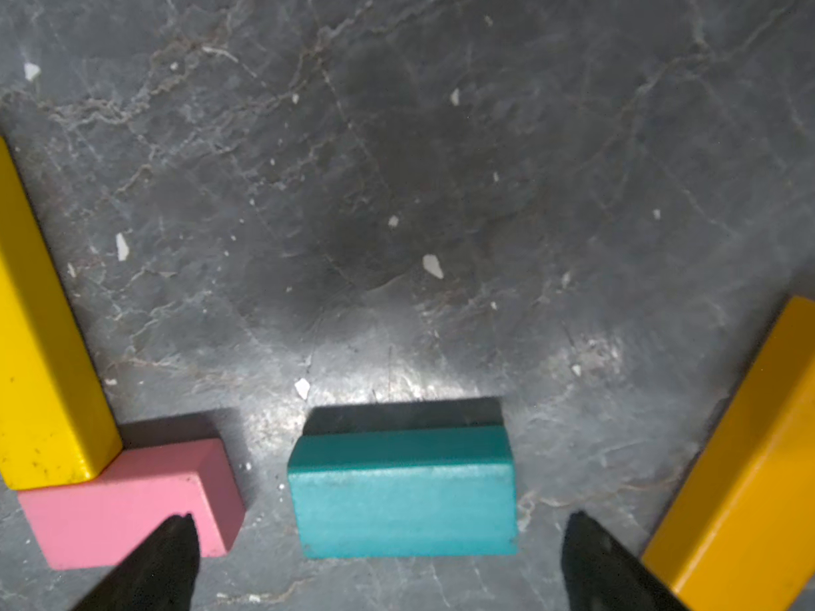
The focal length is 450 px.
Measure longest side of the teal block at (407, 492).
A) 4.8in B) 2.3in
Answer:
B
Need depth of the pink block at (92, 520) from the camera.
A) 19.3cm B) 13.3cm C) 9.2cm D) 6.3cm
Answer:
B
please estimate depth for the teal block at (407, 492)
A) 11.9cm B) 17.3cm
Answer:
A
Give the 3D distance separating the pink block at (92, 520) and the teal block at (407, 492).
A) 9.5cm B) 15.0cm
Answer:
A
